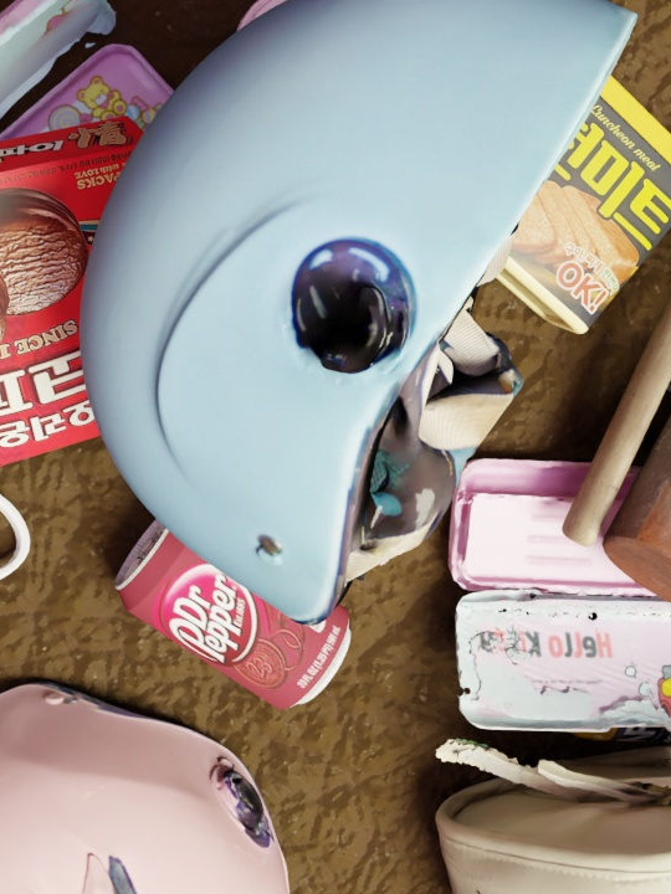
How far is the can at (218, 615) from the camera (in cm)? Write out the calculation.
Endpoints: (123, 563), (338, 671)
True size ≈ 12.4 cm
Apparent size = √((338 − 123)² + (671 − 563)²) = 241 px
Focal length ≈ 1140 px
Distance = focal length × true size ÷ apparent size = 1140 × 12.4 ÷ 241 = 58.7 cm
